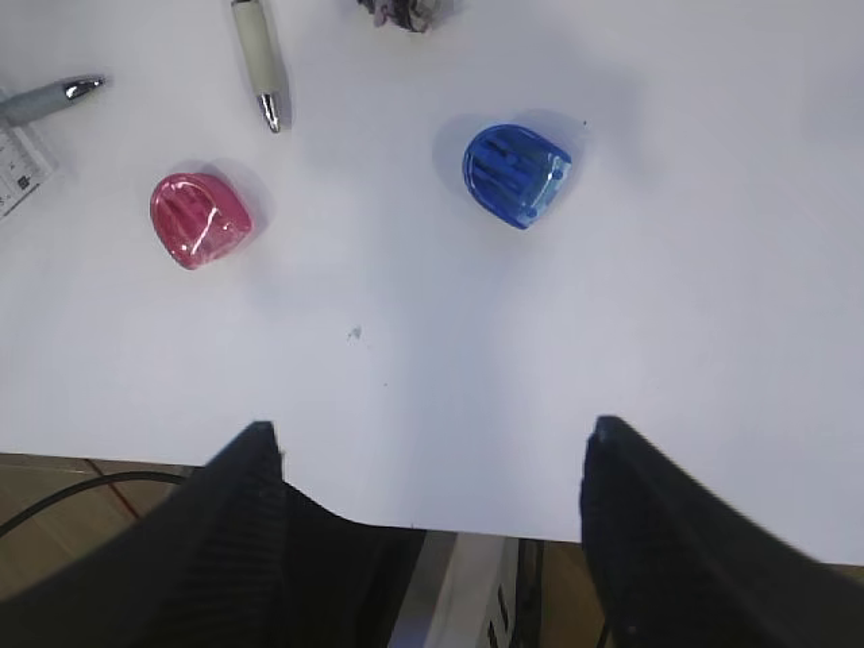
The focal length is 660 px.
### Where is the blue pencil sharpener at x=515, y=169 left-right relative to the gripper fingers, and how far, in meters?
Right 0.038 m

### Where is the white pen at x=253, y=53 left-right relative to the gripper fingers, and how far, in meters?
Left 0.070 m

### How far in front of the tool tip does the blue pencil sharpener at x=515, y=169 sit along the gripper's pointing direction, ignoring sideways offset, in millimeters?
Approx. 164 mm

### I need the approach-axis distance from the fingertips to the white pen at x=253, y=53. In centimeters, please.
Approx. 20.3 cm

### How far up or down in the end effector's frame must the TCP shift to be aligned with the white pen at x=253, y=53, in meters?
Up 0.051 m

